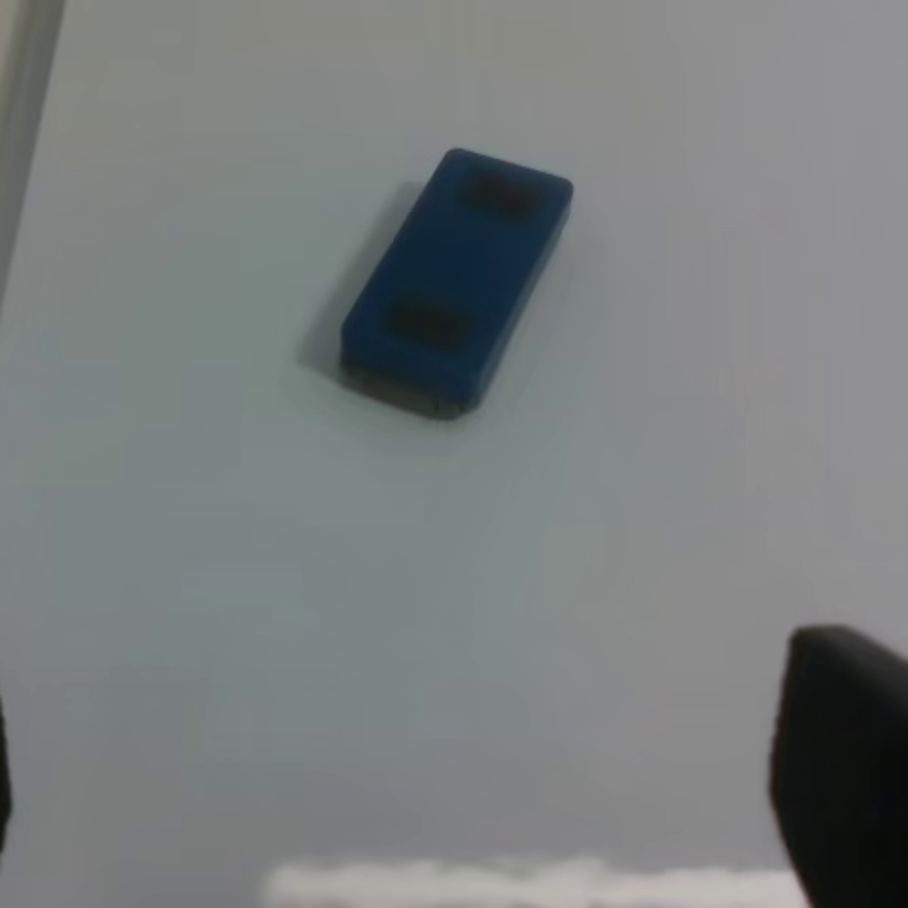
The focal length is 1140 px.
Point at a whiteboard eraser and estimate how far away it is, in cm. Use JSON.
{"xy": [458, 282], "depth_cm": 39.2}
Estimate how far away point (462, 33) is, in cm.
50.1
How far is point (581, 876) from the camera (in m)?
0.320
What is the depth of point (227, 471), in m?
0.388
